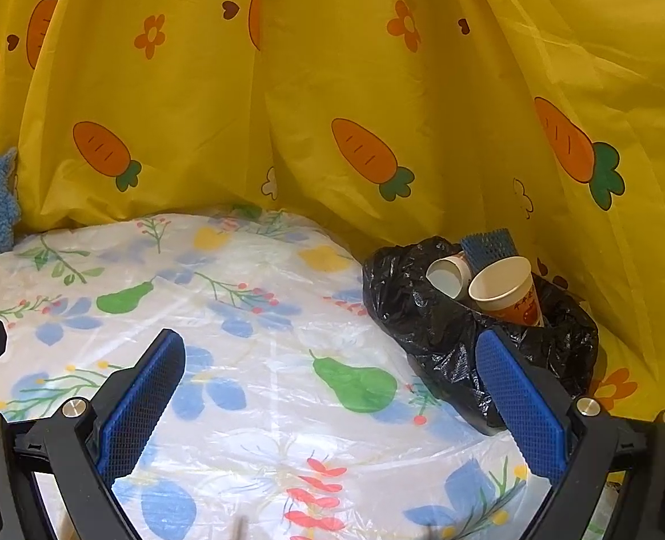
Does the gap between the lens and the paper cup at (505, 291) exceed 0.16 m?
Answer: Yes.
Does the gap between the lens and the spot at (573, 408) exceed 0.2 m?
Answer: No.
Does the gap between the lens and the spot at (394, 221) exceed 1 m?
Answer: No.
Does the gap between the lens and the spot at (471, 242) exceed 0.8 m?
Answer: No.
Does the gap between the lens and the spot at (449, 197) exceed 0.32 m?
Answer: Yes.
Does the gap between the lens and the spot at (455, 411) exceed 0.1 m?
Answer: Yes.
